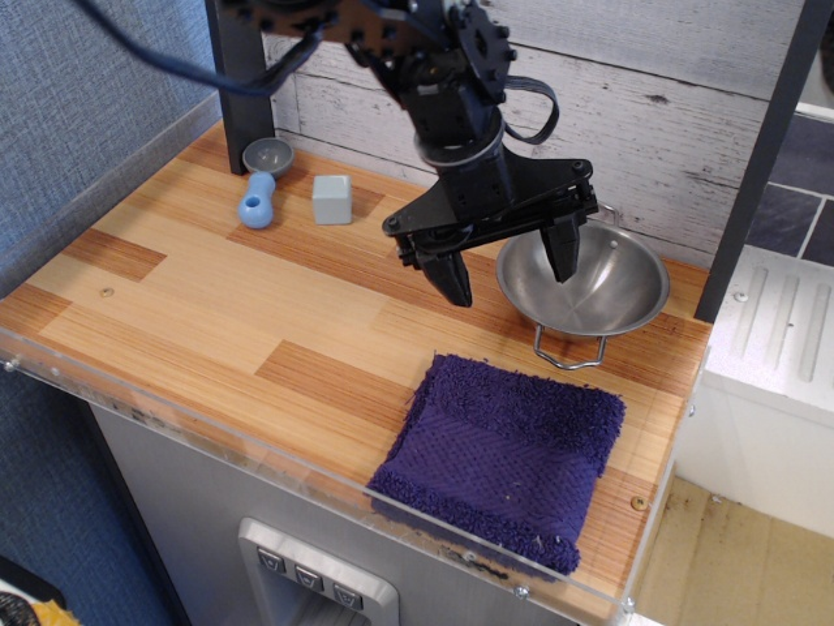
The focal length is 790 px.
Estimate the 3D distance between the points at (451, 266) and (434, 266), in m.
0.009
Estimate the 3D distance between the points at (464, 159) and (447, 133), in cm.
1.3
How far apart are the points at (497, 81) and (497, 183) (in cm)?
4.9
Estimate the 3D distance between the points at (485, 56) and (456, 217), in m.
0.086
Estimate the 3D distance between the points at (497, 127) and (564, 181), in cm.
5.0
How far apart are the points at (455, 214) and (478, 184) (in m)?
0.023
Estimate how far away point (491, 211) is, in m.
0.370
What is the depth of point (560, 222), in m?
0.375
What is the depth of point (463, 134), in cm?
33.0
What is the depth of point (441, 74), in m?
0.312
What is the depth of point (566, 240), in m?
0.385
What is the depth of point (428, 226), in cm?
37.8
